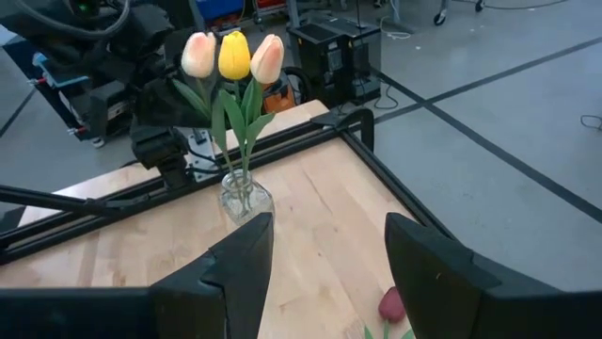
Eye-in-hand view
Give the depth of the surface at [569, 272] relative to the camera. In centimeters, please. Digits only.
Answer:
124
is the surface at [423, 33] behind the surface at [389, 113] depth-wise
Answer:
yes
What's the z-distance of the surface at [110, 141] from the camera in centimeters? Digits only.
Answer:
252
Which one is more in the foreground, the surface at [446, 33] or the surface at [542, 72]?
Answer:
surface at [542, 72]
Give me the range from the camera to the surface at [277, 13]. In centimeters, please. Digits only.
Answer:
422
